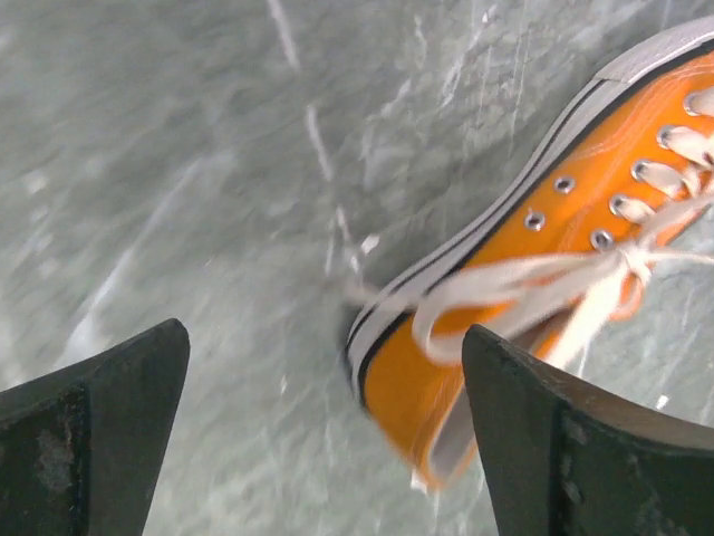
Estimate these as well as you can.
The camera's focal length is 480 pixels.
Let me know the depth of pixel [659, 24]. Use a full sentence.
=> The camera's distance to pixel [659, 24] comes out to 23.1 cm.
Pixel [692, 300] vs pixel [478, 297]: is the first one farther from the camera? Yes or no?
=> yes
Taking depth into account, what's the distance between pixel [13, 216] and pixel [145, 173]? Use a full sentence.
=> In the real scene, pixel [13, 216] and pixel [145, 173] are separated by 4.6 cm, point to point.
How far back from the lens is pixel [13, 216]? Use a full sentence.
=> The camera's distance to pixel [13, 216] comes out to 16.2 cm.
Pixel [536, 238] to pixel [478, 297], how far? Use a full sentence.
=> The 3D distance between pixel [536, 238] and pixel [478, 297] comes to 3.5 cm.
Say the depth of pixel [145, 173]. Use a full sentence.
=> Pixel [145, 173] sits 17.3 cm from the camera.
